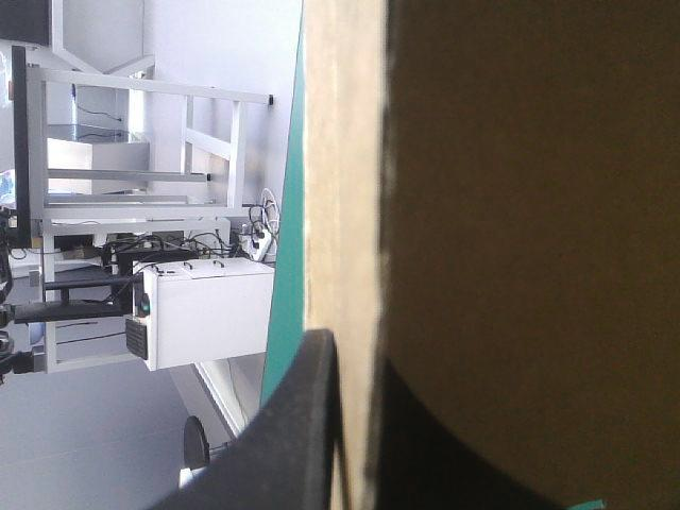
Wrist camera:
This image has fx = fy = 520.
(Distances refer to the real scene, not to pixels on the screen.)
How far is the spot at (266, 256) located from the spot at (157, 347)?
About 0.78m
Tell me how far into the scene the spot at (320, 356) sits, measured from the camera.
About 0.10m
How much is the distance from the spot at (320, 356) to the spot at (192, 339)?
About 3.02m
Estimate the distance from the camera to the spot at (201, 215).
About 3.24m
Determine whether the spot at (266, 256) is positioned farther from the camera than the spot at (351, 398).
Yep
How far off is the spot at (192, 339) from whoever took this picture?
About 2.95m
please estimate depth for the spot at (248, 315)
About 3.06m
